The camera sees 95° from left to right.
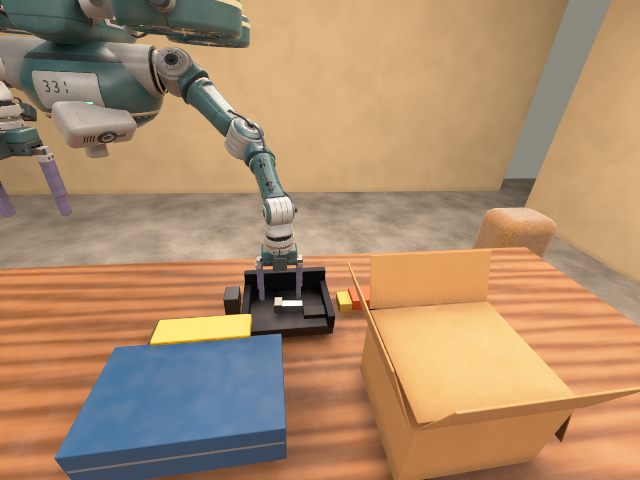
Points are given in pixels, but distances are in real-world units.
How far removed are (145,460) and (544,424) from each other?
596mm

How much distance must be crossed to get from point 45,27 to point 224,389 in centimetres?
73.9

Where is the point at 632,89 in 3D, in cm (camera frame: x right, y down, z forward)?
(254.9, -122.8, 240.7)

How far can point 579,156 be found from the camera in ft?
9.315

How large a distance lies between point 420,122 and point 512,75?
3.899ft

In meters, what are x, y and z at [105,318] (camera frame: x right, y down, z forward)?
(-0.560, 0.205, 0.770)

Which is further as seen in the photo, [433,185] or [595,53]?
[433,185]

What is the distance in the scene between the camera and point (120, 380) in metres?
0.479

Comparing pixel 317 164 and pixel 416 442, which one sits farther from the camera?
pixel 317 164

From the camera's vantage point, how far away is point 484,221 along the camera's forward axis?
1.966m

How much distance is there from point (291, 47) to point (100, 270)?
118.49 inches

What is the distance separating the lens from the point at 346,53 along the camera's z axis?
3.166m

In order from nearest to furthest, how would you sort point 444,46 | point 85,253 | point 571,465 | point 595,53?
1. point 571,465
2. point 85,253
3. point 595,53
4. point 444,46

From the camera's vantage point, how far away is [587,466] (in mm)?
524

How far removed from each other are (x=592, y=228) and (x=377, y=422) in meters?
3.293

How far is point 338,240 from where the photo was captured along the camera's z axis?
2.806 meters

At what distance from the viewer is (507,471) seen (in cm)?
51.1

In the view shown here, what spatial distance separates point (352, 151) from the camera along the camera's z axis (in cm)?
370.4

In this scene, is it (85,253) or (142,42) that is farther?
(142,42)

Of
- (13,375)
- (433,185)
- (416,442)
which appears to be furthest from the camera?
(433,185)

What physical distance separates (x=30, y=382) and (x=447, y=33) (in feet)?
13.609

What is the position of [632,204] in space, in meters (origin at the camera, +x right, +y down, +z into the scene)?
(2.577, -0.293, 2.434)

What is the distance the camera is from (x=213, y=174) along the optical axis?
358.8 centimetres
